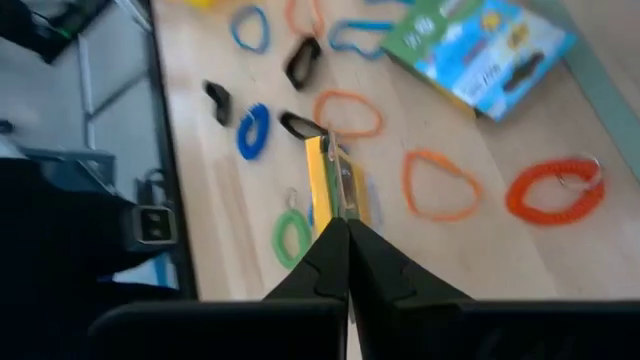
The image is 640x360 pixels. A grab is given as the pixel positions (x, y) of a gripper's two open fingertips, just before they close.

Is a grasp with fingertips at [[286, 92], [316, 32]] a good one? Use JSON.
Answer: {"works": true}

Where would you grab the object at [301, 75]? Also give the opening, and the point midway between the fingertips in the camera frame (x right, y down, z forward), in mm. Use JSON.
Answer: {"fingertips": [[284, 95], [322, 28]], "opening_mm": 78, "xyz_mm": [-16, -120, 339]}

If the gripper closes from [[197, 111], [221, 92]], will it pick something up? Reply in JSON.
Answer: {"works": false, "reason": "finger_hits_object"}

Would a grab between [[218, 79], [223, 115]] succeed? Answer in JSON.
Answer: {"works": false, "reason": "slips"}

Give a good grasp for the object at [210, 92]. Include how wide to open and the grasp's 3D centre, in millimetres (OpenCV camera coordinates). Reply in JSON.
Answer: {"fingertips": [[207, 110], [234, 83]], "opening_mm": 49, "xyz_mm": [-117, -97, 389]}

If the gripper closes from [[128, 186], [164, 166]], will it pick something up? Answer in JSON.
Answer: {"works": false, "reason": "off_balance"}

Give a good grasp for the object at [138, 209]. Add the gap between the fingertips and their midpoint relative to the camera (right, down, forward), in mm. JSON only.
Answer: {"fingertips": [[137, 260], [151, 190]], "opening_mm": 82, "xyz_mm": [-201, 54, 373]}

